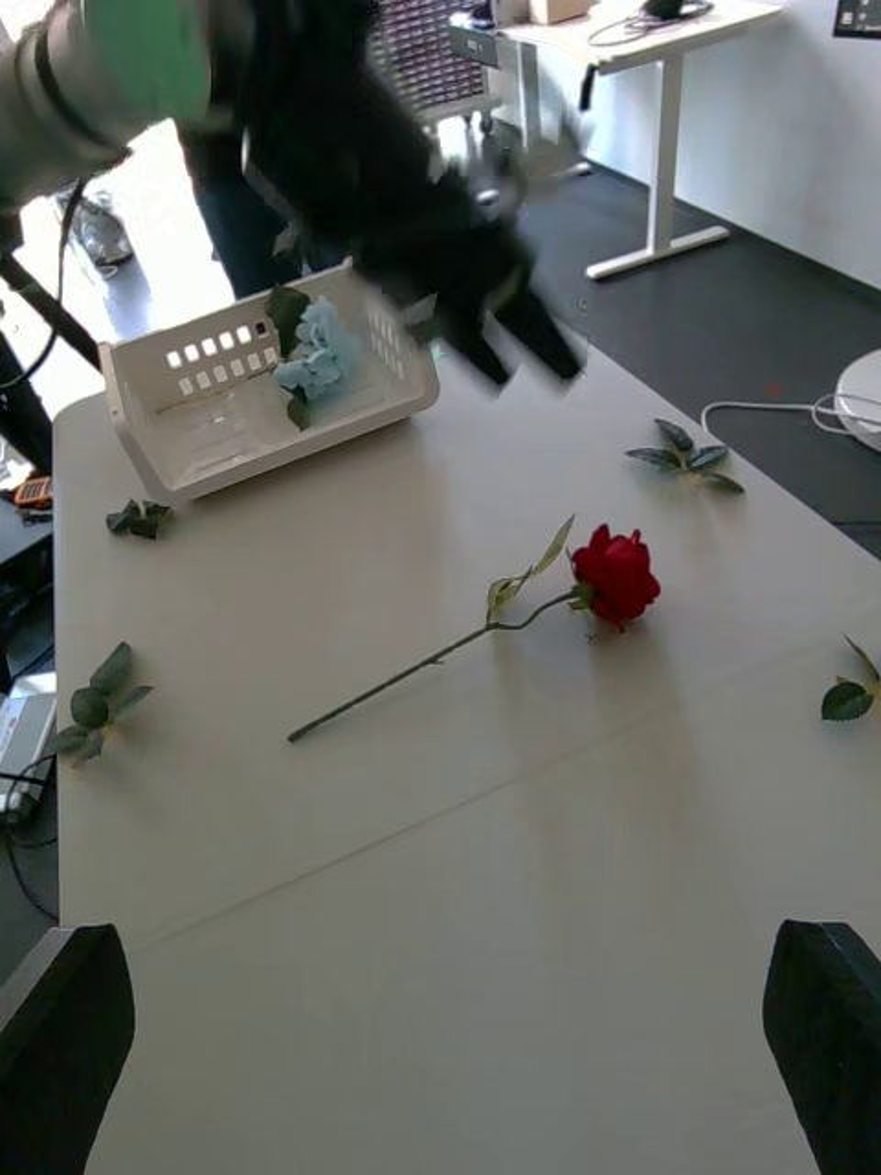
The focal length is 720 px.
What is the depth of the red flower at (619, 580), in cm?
62.8
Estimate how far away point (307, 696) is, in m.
0.630
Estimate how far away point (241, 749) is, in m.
0.602
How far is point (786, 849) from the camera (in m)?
0.477
